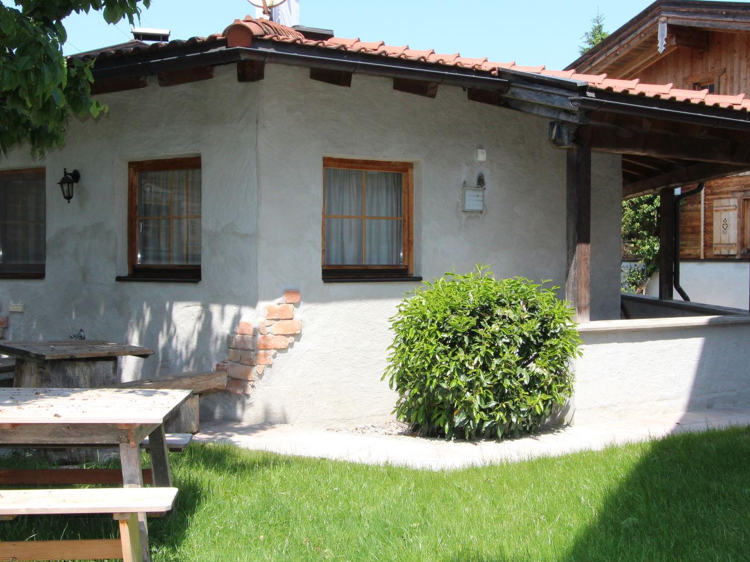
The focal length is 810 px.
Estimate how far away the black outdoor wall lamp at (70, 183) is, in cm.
793.4
